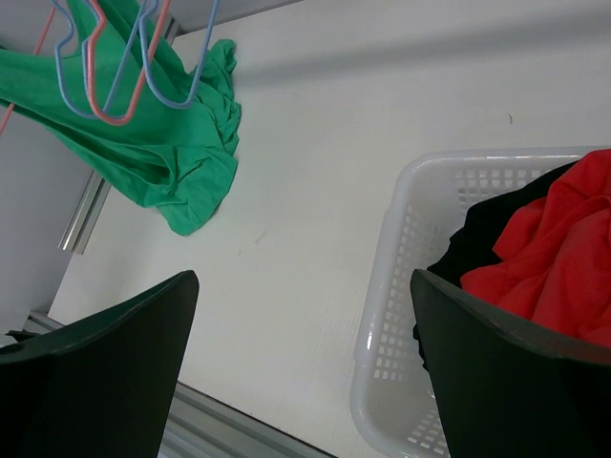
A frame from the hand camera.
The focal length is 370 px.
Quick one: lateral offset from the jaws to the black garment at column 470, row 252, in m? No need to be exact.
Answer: Maybe 0.15 m to the right.
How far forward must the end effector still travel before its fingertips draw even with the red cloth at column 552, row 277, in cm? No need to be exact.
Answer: The red cloth at column 552, row 277: 5 cm.
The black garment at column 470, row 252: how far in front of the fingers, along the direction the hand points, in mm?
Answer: Close to 126 mm.
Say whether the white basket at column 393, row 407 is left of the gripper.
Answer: no
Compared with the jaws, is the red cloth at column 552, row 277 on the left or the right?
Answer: Should be right.
